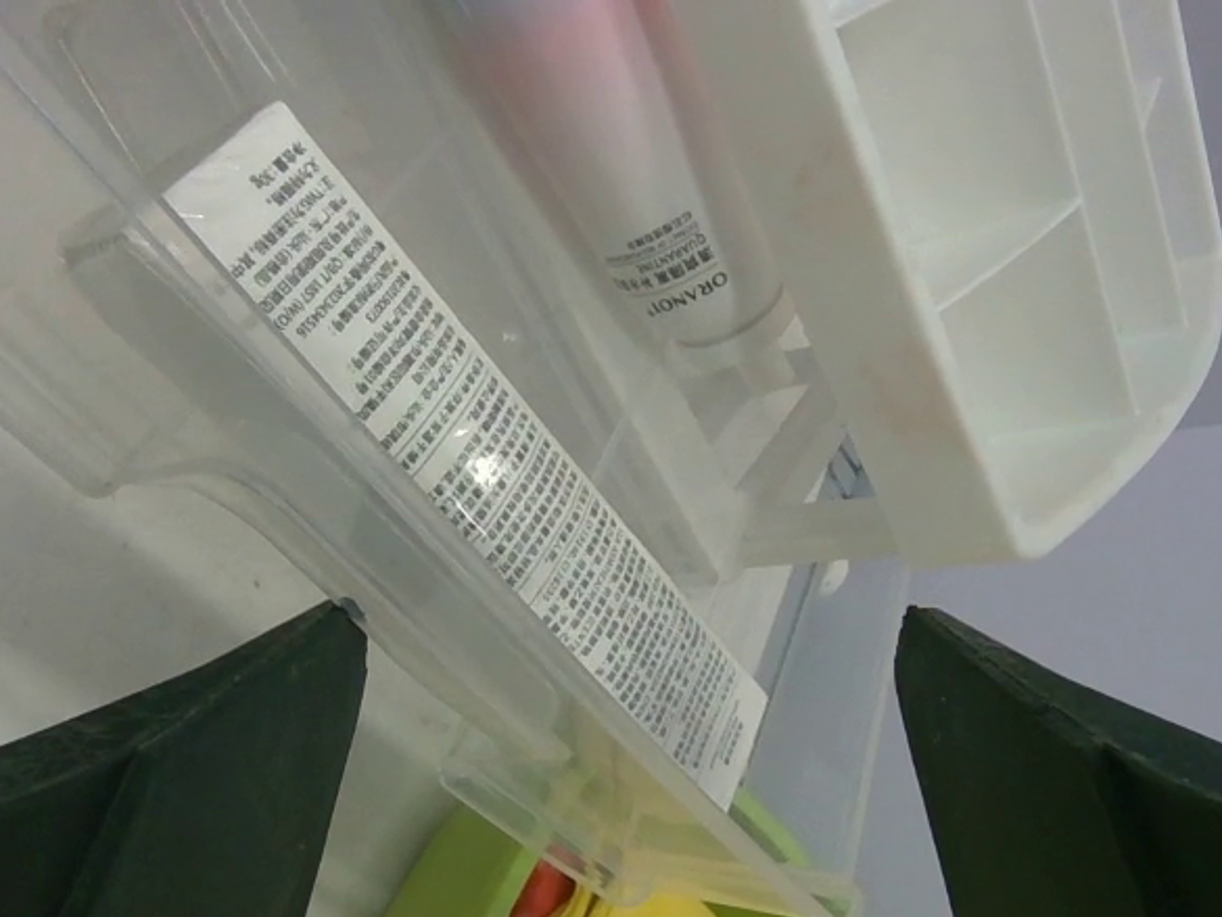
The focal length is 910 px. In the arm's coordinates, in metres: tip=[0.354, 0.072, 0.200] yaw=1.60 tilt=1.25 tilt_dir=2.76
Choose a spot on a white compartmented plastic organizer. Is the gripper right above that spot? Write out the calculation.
White compartmented plastic organizer: at (17, 136)
Going straight down, the gripper lands at: (143, 636)
Error right in the picture: about -0.050 m
Error up in the picture: about 0.144 m
Picture right, in the arm's axes = (cos(yaw), sin(yaw)) = (cos(1.60), sin(1.60)) = (-0.029, 1.000)
Picture up, in the arm's axes = (-sin(yaw), cos(yaw)) = (-1.000, -0.029)
Move = error right * picture right + error up * picture up = -0.050 * (-0.029, 1.000) + 0.144 * (-1.000, -0.029) = (-0.143, -0.054) m
Goal = tip + move = (0.354, 0.072) + (-0.143, -0.054) = (0.211, 0.018) m
Distance to move = sqrt((-0.143)^2 + (-0.054)^2) = 0.153 m
Lined up (within 0.02 m)? 0.153 >= 0.02, so no
